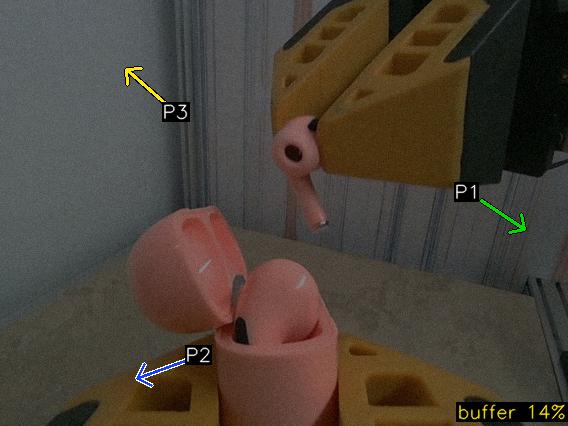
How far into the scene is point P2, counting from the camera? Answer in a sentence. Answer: I'd say 69mm.
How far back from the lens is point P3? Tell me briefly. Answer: 772mm or so.
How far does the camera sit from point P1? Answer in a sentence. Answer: It's 715mm away.
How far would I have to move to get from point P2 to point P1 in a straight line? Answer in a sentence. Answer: They're about 792mm apart.
